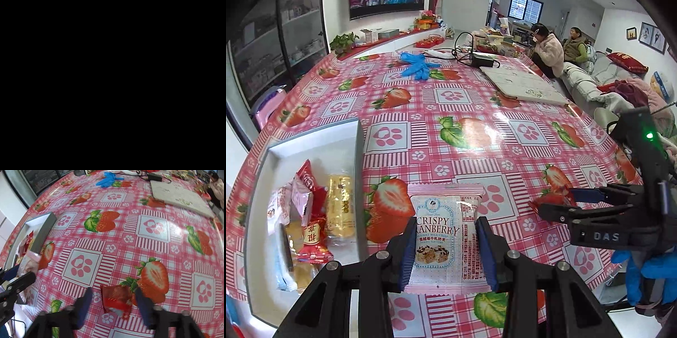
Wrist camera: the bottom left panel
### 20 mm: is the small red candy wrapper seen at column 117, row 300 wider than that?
yep

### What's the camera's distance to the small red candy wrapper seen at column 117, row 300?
144 mm

